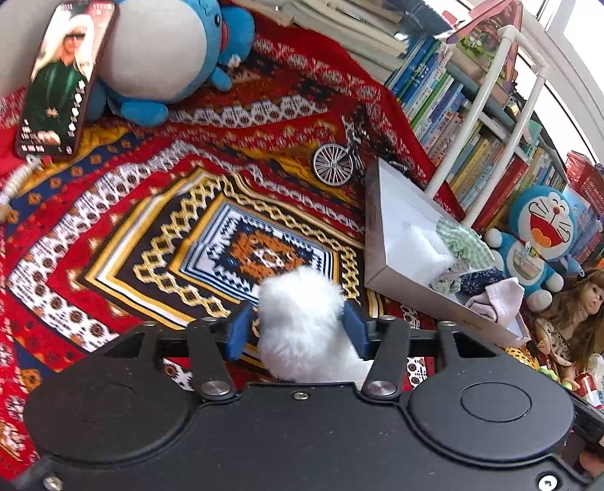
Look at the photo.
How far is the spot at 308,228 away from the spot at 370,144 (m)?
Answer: 0.226 meters
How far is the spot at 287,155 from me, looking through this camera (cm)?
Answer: 39.5 centimeters
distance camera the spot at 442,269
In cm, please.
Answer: 25.4 centimeters
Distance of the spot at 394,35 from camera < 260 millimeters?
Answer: No
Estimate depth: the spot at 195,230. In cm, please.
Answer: 21.0 centimeters
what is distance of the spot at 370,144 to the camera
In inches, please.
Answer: 17.0 inches
